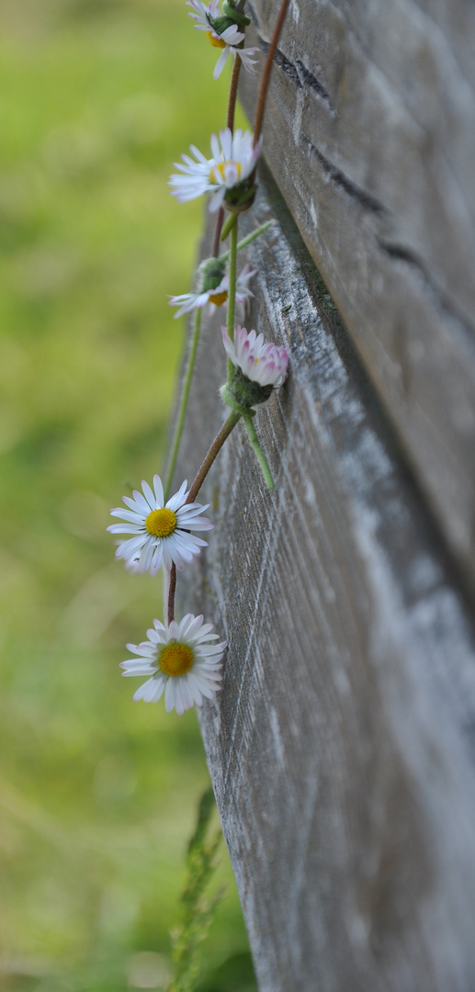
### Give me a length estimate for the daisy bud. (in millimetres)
About 15 mm.

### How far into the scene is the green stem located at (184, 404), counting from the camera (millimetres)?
About 322 mm.

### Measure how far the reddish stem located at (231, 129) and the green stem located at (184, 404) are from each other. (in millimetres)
About 70 mm.

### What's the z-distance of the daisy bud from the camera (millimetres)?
About 250 mm.

